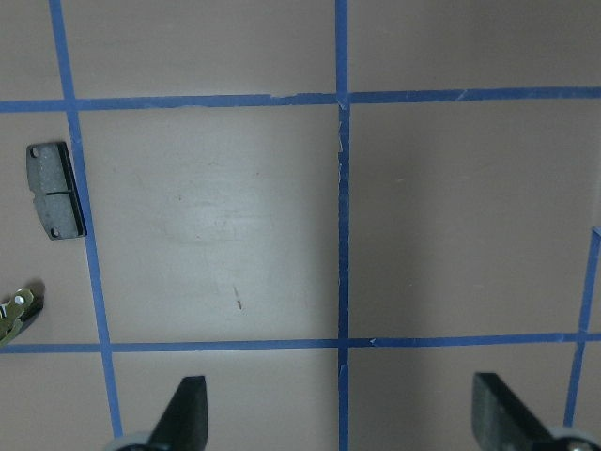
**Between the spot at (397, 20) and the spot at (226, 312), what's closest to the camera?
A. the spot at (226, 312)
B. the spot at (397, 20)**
B.

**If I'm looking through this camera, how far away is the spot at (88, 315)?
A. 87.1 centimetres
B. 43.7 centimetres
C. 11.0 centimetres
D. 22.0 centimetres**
B.

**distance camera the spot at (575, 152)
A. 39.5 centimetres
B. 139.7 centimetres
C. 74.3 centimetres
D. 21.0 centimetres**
A.

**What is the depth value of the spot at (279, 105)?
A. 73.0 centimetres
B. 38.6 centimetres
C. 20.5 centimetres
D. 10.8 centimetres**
B.

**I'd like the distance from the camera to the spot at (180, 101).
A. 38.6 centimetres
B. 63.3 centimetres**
A.

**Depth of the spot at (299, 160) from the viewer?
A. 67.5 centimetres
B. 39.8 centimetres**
B.

